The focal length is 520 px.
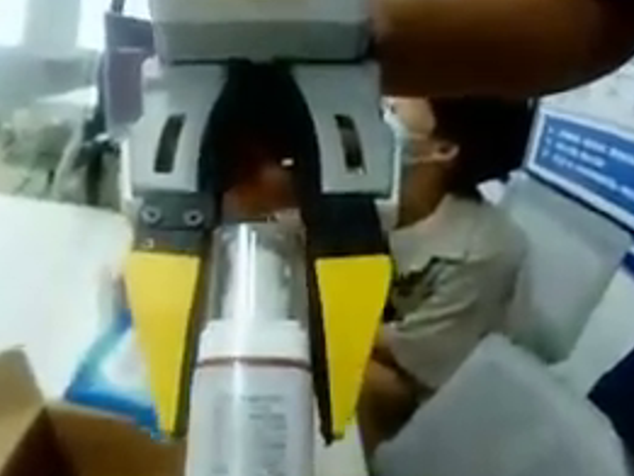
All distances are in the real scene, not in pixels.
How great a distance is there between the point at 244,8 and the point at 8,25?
5074 millimetres

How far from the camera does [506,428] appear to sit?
33.6 cm

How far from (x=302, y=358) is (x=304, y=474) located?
0.094 feet

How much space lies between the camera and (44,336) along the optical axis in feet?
1.541

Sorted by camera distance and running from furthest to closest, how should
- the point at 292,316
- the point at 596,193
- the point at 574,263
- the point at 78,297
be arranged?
the point at 596,193 → the point at 574,263 → the point at 78,297 → the point at 292,316

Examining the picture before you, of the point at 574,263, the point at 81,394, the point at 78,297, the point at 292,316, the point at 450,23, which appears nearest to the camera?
the point at 292,316

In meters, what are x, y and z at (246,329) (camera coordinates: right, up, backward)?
(-0.016, -0.021, -0.119)

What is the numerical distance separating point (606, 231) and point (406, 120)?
2.509 feet

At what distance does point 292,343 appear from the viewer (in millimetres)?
119

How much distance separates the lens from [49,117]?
2242mm

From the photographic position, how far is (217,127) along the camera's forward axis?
16.3 centimetres

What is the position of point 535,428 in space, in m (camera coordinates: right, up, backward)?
(0.155, -0.128, -0.315)

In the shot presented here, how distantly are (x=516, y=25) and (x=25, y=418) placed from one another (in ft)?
1.237

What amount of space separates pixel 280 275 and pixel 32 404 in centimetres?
24.0

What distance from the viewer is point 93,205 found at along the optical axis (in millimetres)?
1109

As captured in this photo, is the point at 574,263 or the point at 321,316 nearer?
the point at 321,316

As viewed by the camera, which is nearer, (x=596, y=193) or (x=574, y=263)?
(x=574, y=263)

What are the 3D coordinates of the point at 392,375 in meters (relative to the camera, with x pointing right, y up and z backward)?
(0.151, -0.264, -0.968)

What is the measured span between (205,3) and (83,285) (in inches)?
20.86

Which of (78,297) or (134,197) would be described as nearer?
(134,197)

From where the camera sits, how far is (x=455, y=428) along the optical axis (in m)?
0.377

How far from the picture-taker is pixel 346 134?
0.532ft

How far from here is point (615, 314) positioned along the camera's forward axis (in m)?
1.600
